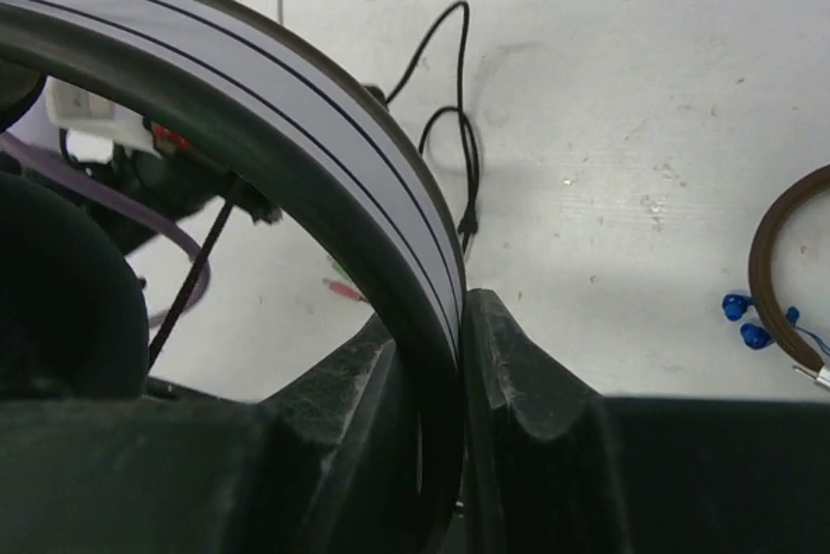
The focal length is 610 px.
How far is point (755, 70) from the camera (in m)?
0.448
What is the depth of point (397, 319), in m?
0.095
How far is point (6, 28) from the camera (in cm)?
7.9
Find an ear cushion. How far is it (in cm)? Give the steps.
Position in the image: (3, 288)
Edge pixels: (5, 175), (7, 376)
Apparent span = √((7 - 5)² + (376 - 175)²) = 201 px
Physical span ≈ 5.2 cm
Distance = focal length · physical span / apparent span = 610 · 5.2 / 201 = 15.8 cm
